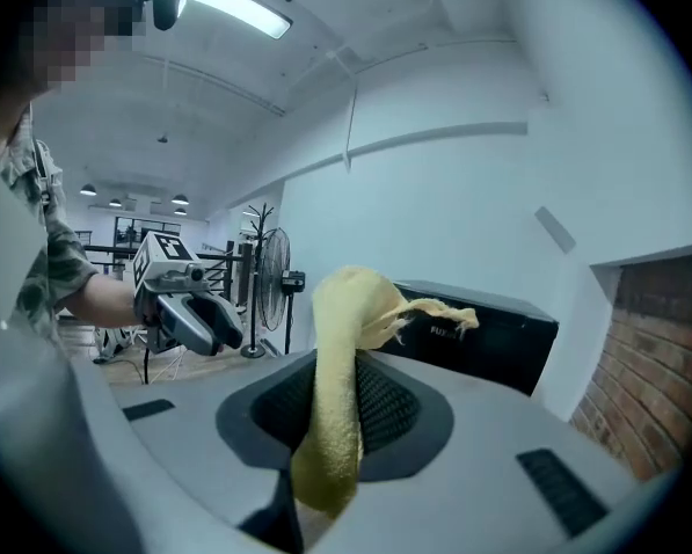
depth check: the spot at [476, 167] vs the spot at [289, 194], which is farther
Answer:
The spot at [289, 194], it's more distant.
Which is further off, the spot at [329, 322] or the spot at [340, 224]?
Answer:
The spot at [340, 224], I'd say.
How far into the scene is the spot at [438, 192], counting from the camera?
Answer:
It's 89.6cm away.
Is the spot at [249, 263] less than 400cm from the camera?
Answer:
yes
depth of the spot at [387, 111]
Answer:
The camera is 101.9cm from the spot at [387, 111].
